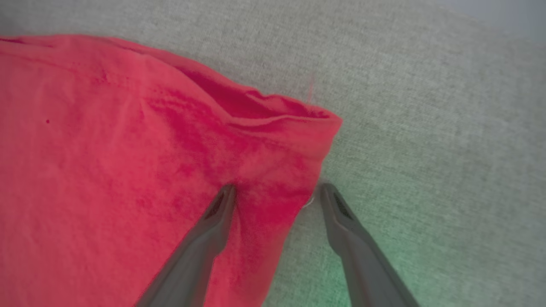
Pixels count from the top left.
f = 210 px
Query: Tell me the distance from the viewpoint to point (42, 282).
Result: Around 10.5 cm
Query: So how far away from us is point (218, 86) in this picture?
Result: Around 10.3 cm
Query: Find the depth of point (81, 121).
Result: Around 10.8 cm
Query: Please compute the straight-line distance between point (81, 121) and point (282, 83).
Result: Around 10.7 cm
